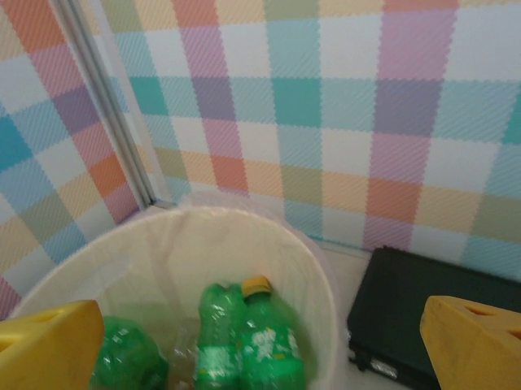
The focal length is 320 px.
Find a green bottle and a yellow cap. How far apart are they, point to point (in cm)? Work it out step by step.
Green bottle: pixel (270, 355), depth ≈ 28.6 cm
Yellow cap: pixel (256, 284), depth ≈ 35.6 cm
Difference across the image ≈ 4.6 cm
Depth difference = 35.6 − 28.6 = 7.0 cm
Total distance = √(difference across the image² + depth difference²) = √(4.6² + 7.0²) = 8.4 cm
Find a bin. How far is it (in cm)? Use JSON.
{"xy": [147, 271], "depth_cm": 36.7}
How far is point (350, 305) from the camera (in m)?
0.554
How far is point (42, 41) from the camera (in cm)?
61.8
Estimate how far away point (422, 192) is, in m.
0.545
